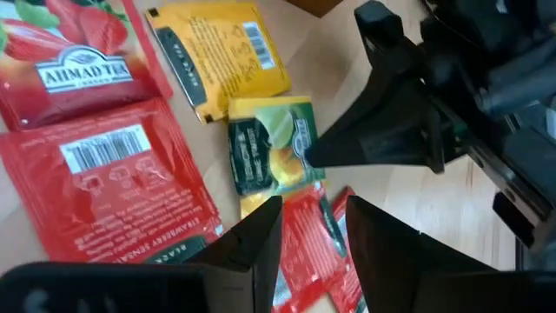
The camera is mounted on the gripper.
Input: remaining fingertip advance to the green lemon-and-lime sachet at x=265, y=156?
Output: About 6.5 cm.
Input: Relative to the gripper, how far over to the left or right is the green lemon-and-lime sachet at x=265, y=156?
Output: It's 2.0 cm to the left.
